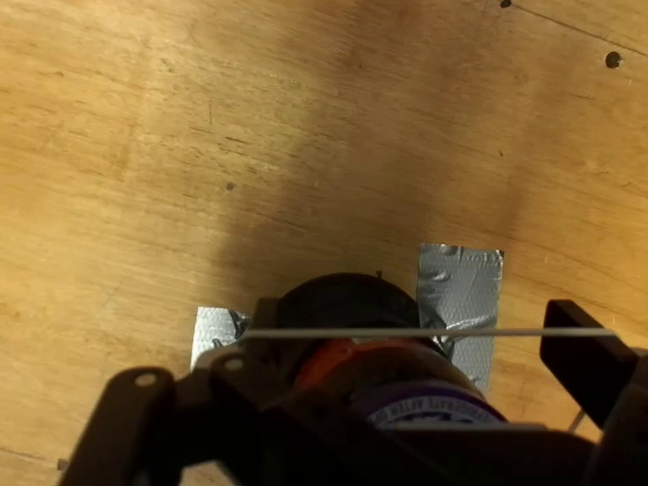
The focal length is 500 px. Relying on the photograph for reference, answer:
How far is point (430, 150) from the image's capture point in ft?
0.883

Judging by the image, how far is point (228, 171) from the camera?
0.843 ft

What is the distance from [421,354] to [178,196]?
0.149 meters

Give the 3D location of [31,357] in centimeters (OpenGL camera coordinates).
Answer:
(-14.8, -5.8, -25.0)

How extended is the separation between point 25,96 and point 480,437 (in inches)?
10.10

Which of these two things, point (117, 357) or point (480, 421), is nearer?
point (480, 421)

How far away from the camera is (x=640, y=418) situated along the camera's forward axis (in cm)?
9.0

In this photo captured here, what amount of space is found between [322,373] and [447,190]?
13.7 cm

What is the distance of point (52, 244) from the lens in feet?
0.815

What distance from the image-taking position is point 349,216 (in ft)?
0.872

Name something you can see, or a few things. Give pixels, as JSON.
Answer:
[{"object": "thin pale rubber band", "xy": [520, 333]}]

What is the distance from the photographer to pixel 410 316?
26.2 centimetres

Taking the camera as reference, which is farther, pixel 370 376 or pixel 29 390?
pixel 29 390

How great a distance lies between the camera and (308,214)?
10.36 inches

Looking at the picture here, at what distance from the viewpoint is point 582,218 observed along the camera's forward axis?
28.1 centimetres

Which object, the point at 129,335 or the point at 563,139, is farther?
the point at 563,139

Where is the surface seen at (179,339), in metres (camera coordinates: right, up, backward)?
(-0.076, -0.051, -0.258)

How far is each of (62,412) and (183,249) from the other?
10.4cm
